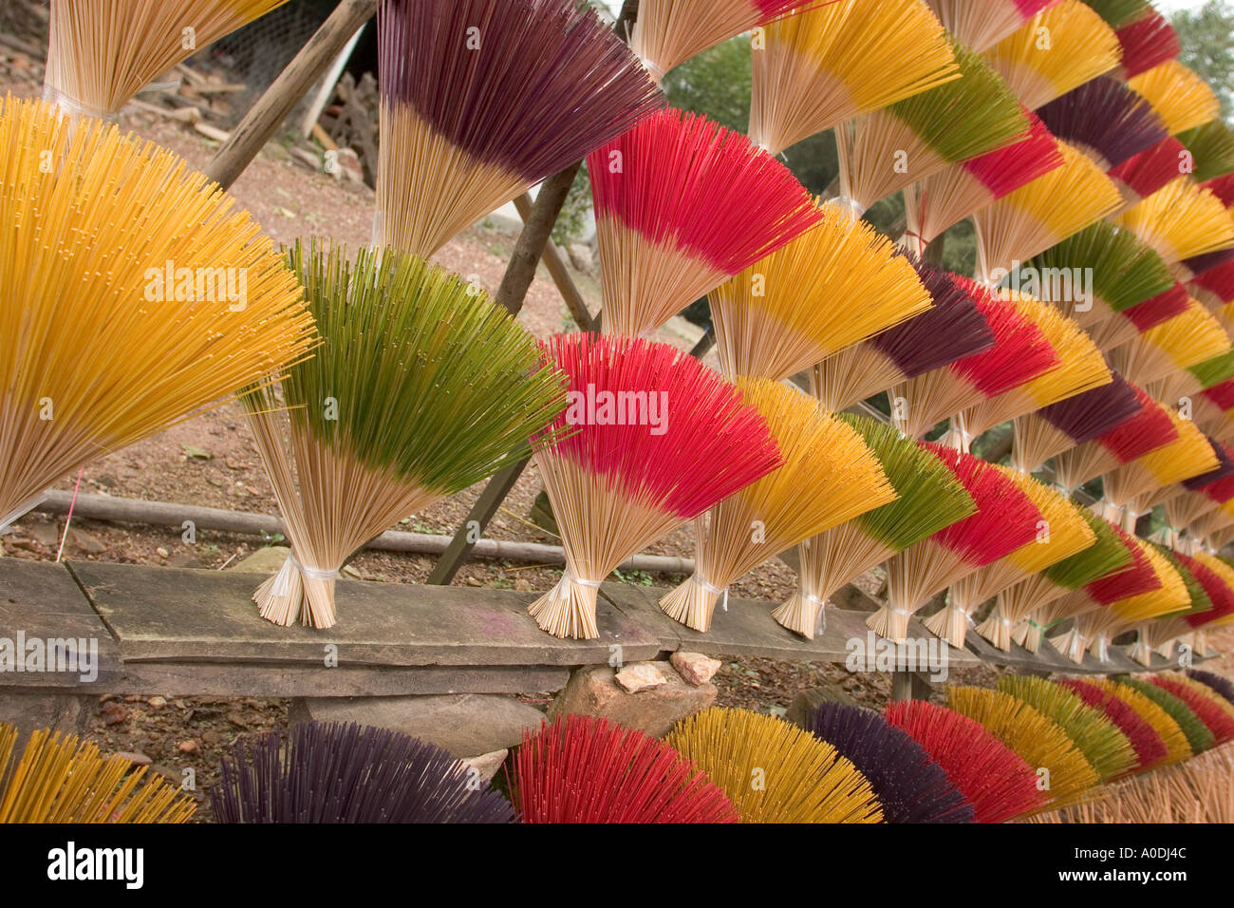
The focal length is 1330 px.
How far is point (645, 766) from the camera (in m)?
1.545
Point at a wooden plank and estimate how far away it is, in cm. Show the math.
Position in the image: (357, 636)
Opposite edges: (95, 607), (658, 641)
Span in the image = √((658 - 95)² + (641 - 607)²) = 564 px
True span ≈ 62.0 cm
Depth = focal length · true span / span in the image = 1330 · 62.0 / 564 = 146.2 cm
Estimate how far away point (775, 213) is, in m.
1.688
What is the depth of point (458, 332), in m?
1.371
